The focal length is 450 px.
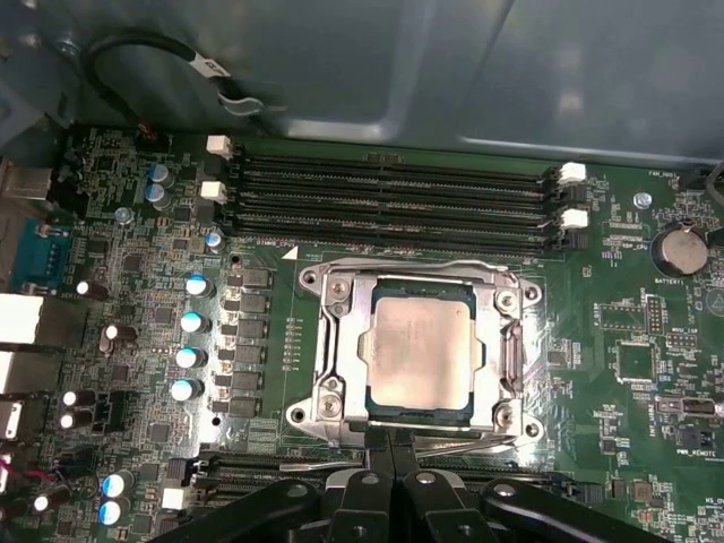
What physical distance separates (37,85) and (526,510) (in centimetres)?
18.7

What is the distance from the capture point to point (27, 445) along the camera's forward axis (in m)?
0.168

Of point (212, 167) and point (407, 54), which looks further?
point (212, 167)

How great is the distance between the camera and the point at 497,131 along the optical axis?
7.41 inches

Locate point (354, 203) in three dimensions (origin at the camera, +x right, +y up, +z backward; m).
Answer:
(-0.002, 0.032, -0.193)

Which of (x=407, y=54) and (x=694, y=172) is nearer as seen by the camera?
(x=407, y=54)

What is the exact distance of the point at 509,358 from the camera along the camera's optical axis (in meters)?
0.181

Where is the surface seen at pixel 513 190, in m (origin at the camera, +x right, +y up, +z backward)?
(0.068, 0.038, -0.198)

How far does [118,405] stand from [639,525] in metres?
0.209

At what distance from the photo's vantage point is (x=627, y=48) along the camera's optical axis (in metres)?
0.137

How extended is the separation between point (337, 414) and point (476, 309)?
69 mm

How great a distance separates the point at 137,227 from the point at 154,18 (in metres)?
0.085

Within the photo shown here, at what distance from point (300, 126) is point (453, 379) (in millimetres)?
126

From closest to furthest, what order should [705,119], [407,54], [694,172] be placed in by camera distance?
1. [407,54]
2. [705,119]
3. [694,172]

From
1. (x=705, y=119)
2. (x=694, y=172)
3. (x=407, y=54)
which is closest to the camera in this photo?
(x=407, y=54)

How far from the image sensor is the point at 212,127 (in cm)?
19.7

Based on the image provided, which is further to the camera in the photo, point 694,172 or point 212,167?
point 694,172

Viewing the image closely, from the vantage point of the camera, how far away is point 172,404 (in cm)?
17.7

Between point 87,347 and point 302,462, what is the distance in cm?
9.8

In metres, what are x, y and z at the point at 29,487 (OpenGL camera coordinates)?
(-0.121, -0.077, -0.163)

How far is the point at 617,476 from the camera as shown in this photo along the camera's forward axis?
17.8 centimetres

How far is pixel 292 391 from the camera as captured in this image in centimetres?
18.0

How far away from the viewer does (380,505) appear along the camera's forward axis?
0.097 m
